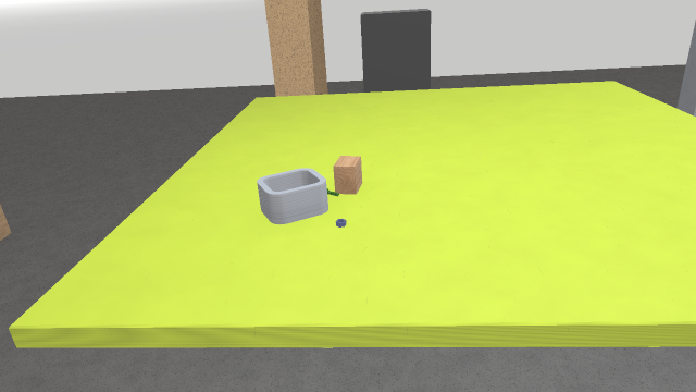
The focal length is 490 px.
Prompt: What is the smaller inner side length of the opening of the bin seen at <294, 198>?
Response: 0.062 meters

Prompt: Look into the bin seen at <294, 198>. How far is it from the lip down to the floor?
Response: 0.037 meters

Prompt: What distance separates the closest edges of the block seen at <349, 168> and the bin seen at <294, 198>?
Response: 0.031 meters

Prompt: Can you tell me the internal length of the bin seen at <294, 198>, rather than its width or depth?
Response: 0.072 meters

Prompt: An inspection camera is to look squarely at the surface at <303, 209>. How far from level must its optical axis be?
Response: 0 degrees

